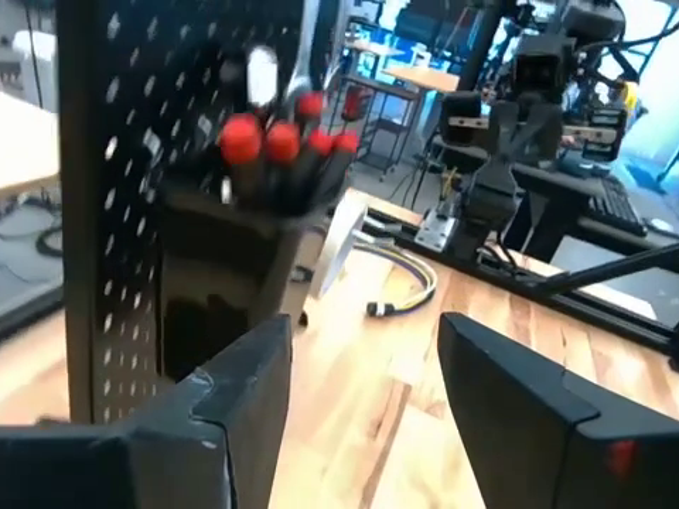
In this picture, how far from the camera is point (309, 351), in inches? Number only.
20.5
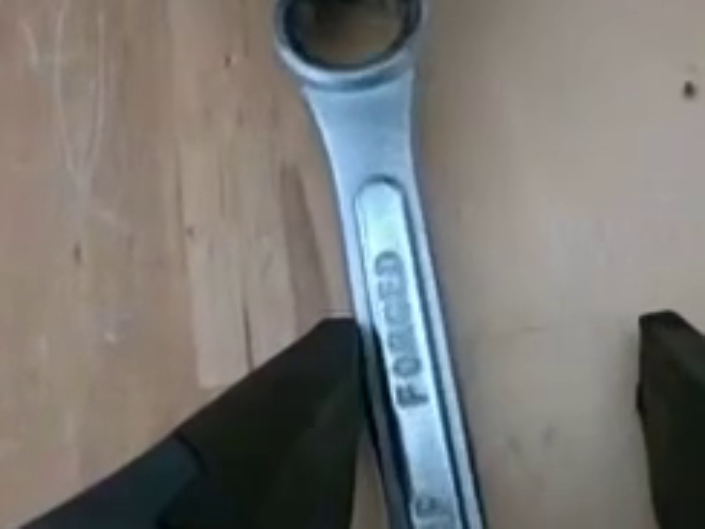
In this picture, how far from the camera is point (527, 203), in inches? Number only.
3.6
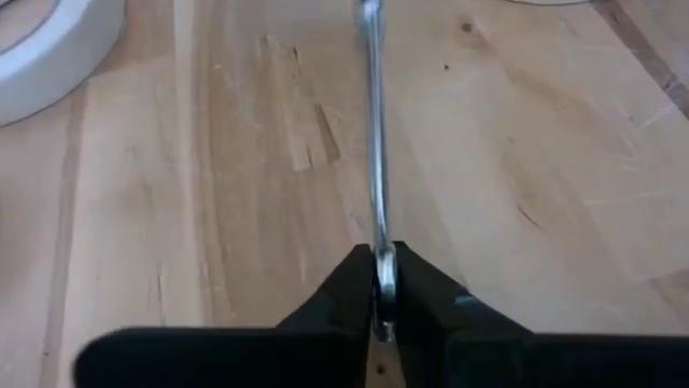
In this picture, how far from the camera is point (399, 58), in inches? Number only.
4.0
